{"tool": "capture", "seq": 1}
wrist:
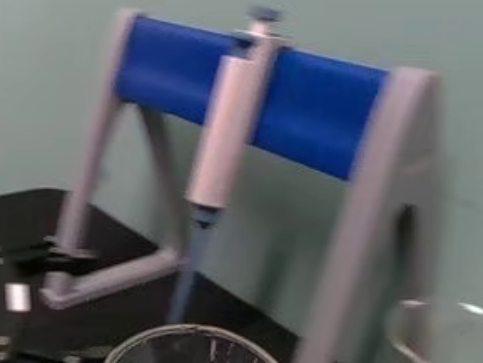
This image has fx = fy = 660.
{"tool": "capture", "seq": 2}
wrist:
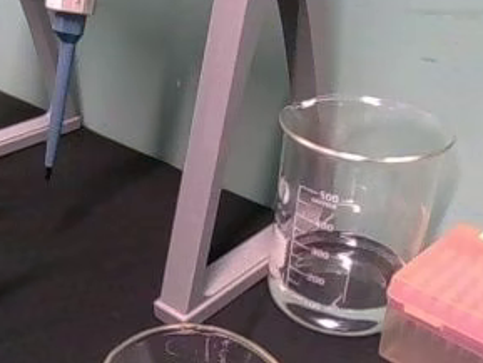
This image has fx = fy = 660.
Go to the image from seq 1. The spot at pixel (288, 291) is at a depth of 620 mm.
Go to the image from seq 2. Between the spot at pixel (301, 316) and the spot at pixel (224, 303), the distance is 47 mm.
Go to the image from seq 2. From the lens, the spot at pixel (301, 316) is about 393 mm away.
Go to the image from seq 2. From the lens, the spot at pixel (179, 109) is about 558 mm away.
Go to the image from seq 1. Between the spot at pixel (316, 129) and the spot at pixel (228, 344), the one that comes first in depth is the spot at pixel (228, 344).
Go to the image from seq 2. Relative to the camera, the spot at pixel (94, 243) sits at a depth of 460 mm.
